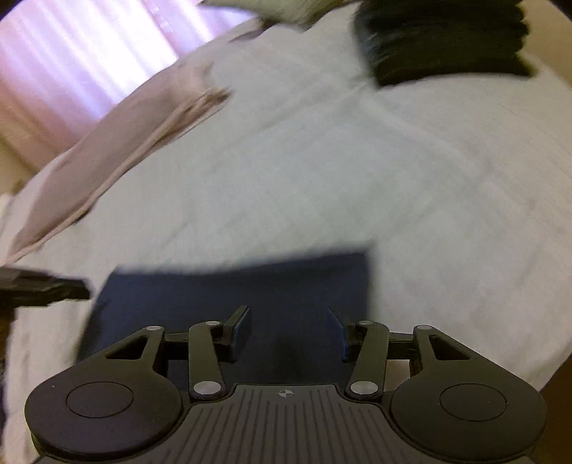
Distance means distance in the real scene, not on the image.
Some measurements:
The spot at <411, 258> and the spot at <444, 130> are 19.5 cm apart.
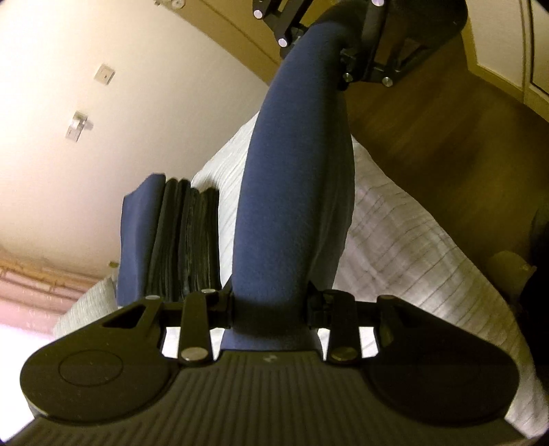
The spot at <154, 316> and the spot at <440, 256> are 38.6 cm apart.
